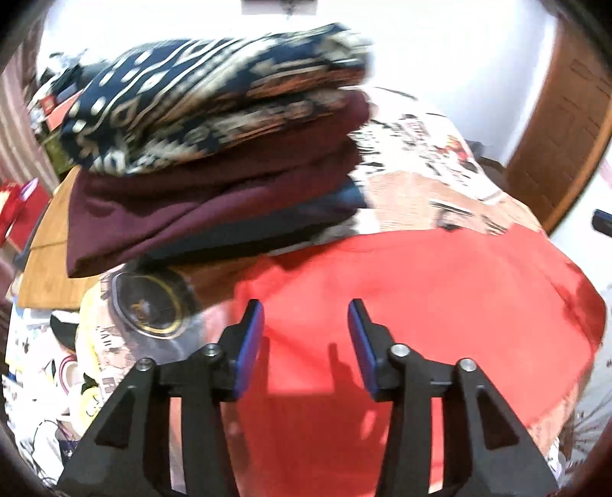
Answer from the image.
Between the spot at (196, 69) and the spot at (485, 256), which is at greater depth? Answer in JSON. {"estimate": "spot at (485, 256)"}
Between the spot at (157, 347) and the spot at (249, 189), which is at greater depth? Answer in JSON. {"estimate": "spot at (157, 347)"}
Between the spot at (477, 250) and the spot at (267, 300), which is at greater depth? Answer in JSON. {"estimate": "spot at (477, 250)"}
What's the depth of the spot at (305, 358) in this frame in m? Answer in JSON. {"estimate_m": 0.164}
